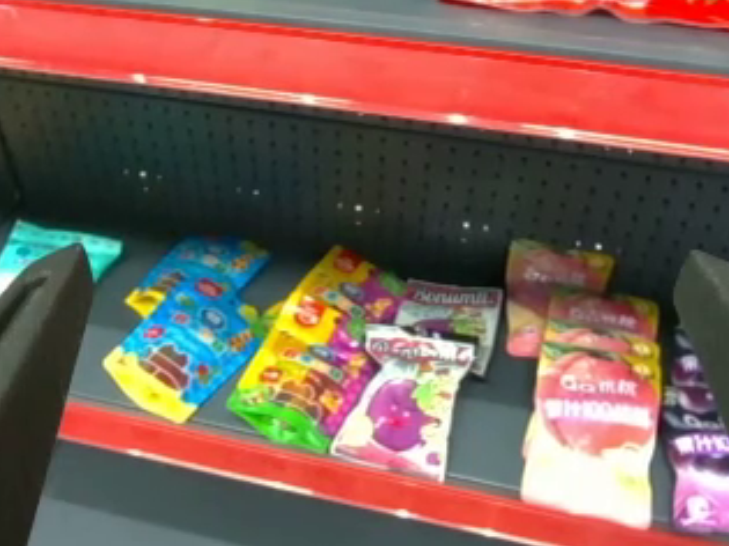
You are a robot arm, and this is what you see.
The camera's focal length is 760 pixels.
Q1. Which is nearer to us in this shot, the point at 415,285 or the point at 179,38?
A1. The point at 179,38.

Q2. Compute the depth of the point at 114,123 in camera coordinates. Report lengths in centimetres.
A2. 82.9 cm.

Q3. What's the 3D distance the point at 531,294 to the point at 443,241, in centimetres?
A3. 11.2 cm.

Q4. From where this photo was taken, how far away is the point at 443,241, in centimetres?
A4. 84.6 cm.

